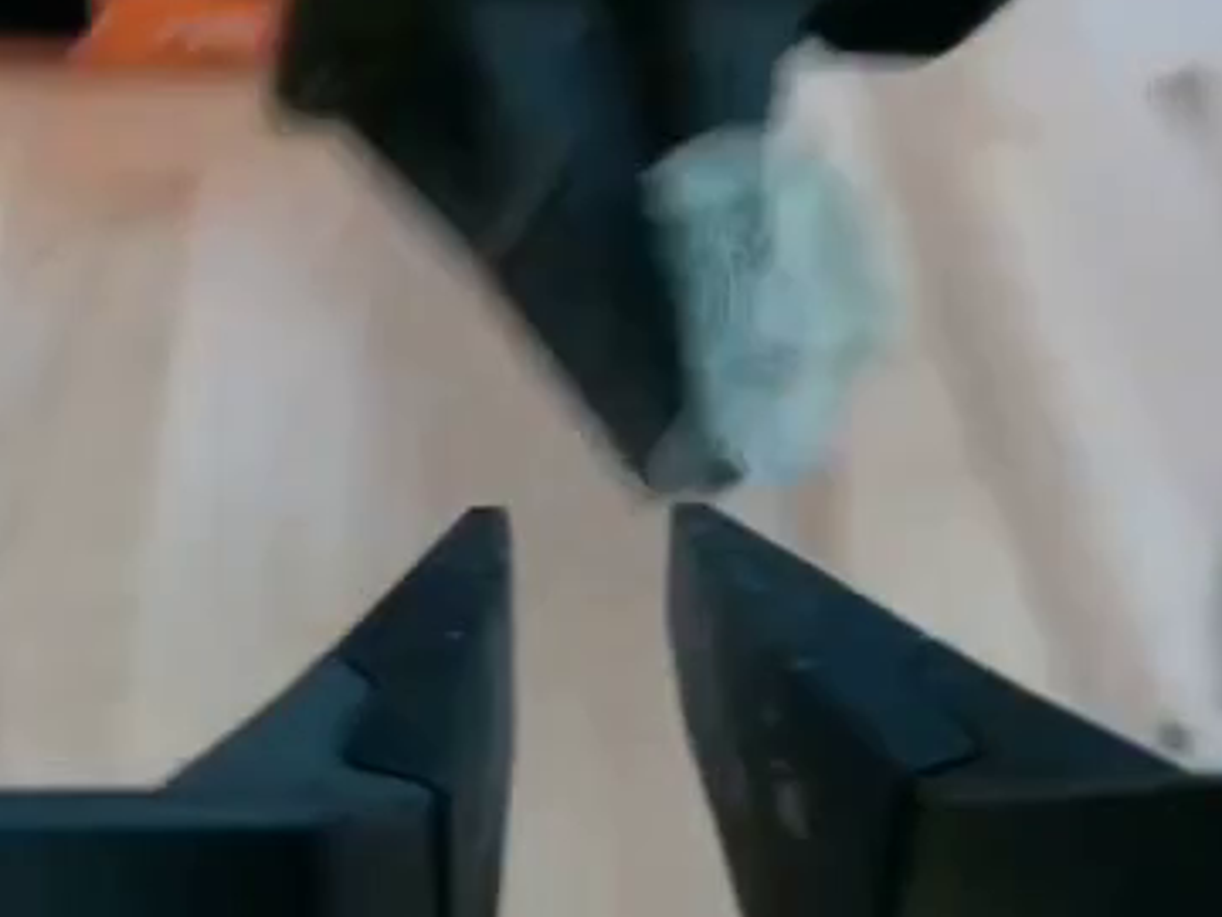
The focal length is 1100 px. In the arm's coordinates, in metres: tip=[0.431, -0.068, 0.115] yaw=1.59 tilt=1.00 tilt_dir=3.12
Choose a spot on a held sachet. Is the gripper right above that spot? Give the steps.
Held sachet: at (772, 303)
Spot straight below the gripper: (499, 836)
Error right in the image ≈ 0.023 m
Error up in the image ≈ 0.027 m
Image right, in the arm's axes = (cos(yaw), sin(yaw)) = (cos(1.59), sin(1.59)) = (-0.019, 1.000)
Image up, in the arm's axes = (-sin(yaw), cos(yaw)) = (-1.000, -0.019)
Move = error right × image right + error up × image up = 0.023 × (-0.019, 1.000) + 0.027 × (-1.000, -0.019) = (-0.027, 0.022) m
Goal = tip + move = (0.431, -0.068) + (-0.027, 0.022) = (0.404, -0.046) m
Distance to move = √((-0.027)² + 0.022²) = 0.035 m
Lined up (within 0.02 m)? 0.035 ≥ 0.02, so no
